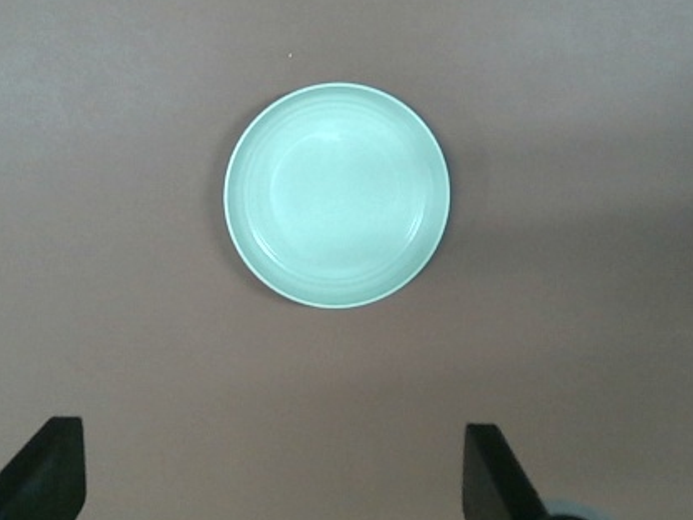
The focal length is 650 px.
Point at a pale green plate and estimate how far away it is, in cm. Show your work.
Position in the image: (337, 184)
Edge pixels: (225, 195), (448, 195)
Apparent size = 448 - 225 = 223 px
Actual size ≈ 17.9 cm
Distance from the camera = focal length · actual size / apparent size = 650 · 17.9 / 223 = 52.2 cm
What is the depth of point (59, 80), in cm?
51.7
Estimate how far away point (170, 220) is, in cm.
53.7
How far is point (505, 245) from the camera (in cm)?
53.7
